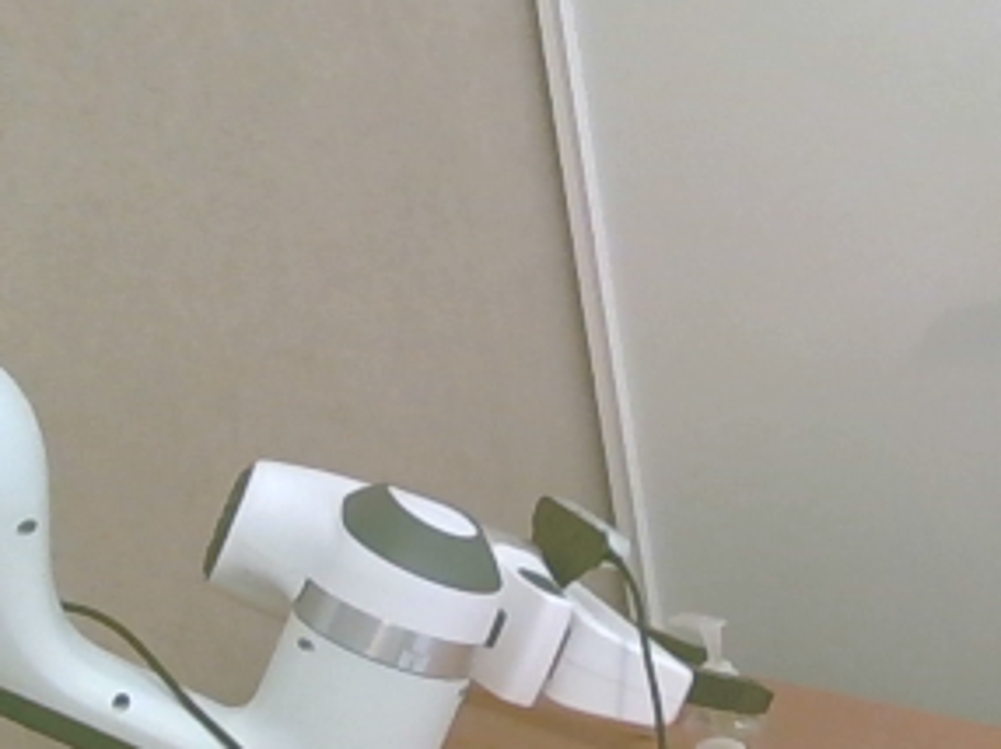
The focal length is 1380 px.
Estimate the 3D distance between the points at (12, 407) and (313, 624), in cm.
20.2
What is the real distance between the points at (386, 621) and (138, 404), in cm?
16.3
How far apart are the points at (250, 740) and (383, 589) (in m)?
0.092
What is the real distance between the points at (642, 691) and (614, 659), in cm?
2.5
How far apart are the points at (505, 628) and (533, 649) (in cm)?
2.6
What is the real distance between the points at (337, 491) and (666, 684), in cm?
20.9
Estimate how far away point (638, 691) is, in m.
0.760
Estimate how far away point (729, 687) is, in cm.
86.7
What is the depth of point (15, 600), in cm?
52.9
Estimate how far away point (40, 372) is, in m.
0.503
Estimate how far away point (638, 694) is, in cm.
76.0
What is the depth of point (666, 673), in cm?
76.5
